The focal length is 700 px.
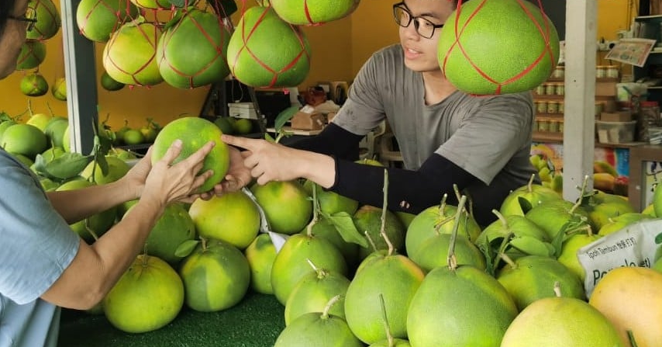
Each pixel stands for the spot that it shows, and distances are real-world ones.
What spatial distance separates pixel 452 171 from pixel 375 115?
701 millimetres

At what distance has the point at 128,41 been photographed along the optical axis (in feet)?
5.90

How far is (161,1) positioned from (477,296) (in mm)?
1310

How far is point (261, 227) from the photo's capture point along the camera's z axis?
5.30ft

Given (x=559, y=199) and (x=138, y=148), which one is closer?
(x=559, y=199)

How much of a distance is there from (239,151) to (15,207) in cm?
67

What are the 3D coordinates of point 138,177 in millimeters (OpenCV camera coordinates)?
(-410, 8, 1509)

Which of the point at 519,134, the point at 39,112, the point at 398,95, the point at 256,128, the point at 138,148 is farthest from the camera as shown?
the point at 39,112

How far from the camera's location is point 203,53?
1633 millimetres

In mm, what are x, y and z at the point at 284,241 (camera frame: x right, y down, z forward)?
(-101, 146, 1527)

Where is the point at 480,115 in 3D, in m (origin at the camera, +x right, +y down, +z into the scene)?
(0.41, -0.16, 1.88)

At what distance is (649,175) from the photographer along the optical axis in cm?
360

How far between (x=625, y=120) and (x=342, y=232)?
4060 mm

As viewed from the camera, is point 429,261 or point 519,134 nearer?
point 429,261

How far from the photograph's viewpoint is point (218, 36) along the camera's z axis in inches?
66.3

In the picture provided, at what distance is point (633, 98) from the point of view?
16.6 feet

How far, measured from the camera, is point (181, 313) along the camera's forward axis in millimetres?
1465

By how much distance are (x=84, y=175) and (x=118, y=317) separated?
497mm

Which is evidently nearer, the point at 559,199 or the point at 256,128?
the point at 559,199

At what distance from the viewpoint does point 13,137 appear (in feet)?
8.11

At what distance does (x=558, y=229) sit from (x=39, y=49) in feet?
8.99

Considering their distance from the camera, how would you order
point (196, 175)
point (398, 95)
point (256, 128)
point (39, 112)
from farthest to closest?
point (39, 112) → point (256, 128) → point (398, 95) → point (196, 175)

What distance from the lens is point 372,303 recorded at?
0.96 meters
